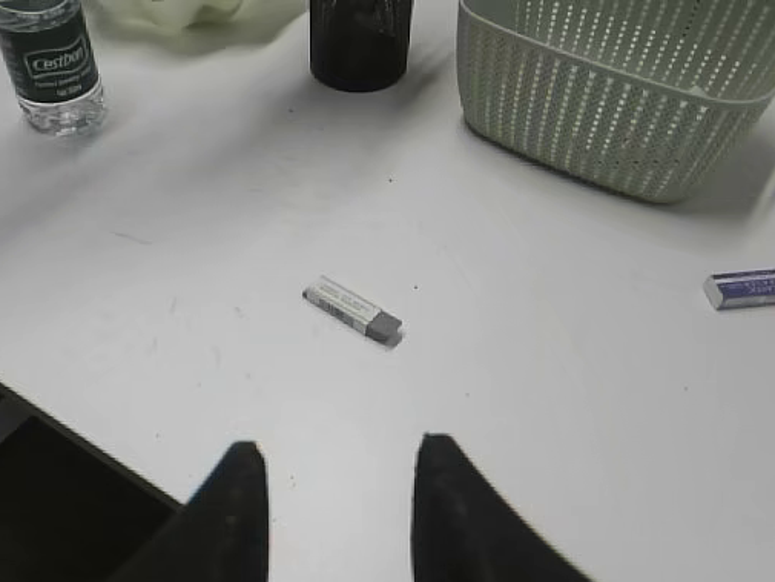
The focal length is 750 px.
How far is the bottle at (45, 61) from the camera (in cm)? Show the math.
Physical size ≈ 5.7 cm
Endpoints: (8, 73), (92, 48)
Size in pixels = √((92 − 8)² + (73 − 48)²) = 88 px
Distance = focal length × physical size ÷ size in pixels = 750 × 5.7 ÷ 88 = 48.6 cm
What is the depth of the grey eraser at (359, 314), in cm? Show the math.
Physical size ≈ 6.2 cm
Endpoints: (311, 286), (401, 339)
Size in pixels = √((401 − 311)² + (339 − 286)²) = 104 px
Distance = focal length × physical size ÷ size in pixels = 750 × 6.2 ÷ 104 = 44.7 cm
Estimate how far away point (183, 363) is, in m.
0.416
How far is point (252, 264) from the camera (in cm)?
46.2
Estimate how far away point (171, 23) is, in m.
0.599
